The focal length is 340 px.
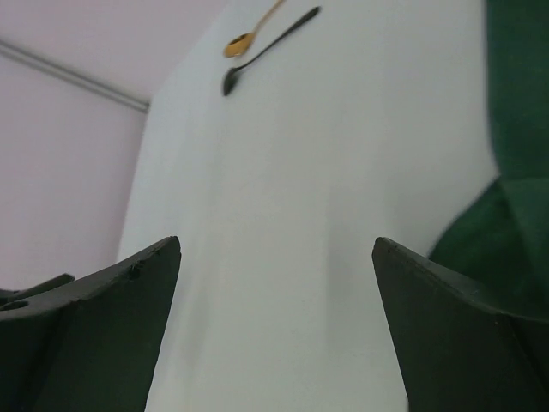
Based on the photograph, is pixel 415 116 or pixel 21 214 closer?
pixel 415 116

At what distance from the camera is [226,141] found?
1.669ft

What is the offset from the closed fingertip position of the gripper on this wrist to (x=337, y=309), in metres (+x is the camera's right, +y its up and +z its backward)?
(0.047, -0.065, -0.112)

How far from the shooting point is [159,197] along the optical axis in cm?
68.7

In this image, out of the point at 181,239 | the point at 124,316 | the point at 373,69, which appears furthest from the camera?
the point at 181,239

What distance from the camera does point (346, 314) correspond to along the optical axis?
25.4cm

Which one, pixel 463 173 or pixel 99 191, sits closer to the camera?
pixel 463 173

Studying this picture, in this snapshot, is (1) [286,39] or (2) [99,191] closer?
(1) [286,39]

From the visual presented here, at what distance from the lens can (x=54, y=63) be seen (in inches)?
31.52

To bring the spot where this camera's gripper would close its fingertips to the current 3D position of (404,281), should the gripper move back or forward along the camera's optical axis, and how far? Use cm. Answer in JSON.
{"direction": "back", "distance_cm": 3.5}

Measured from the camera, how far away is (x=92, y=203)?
0.816 metres

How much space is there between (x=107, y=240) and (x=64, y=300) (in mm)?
831

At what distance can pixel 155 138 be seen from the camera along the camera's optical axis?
81.9 cm

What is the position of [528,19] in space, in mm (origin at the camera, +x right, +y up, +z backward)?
(147, 109, -196)

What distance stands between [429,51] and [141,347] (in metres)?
0.282

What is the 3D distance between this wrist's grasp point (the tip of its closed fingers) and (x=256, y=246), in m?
0.230

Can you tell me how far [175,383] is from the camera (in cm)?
43.8

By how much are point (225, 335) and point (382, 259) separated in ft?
0.936

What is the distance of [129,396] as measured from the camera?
0.101 meters

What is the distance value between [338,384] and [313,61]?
13.01 inches

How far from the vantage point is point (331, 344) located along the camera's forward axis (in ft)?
0.840

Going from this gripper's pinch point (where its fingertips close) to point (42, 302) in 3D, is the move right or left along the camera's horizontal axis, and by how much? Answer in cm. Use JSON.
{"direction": "left", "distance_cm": 5.5}

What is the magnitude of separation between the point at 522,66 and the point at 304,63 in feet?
0.823

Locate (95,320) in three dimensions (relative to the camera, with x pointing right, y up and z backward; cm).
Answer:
(-4.6, -2.9, -8.3)

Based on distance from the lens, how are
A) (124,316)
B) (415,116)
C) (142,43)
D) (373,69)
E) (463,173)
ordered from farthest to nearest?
(142,43), (373,69), (415,116), (463,173), (124,316)

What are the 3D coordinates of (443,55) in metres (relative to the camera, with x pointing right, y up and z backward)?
(0.125, 0.113, -0.252)

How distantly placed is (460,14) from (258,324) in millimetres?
318
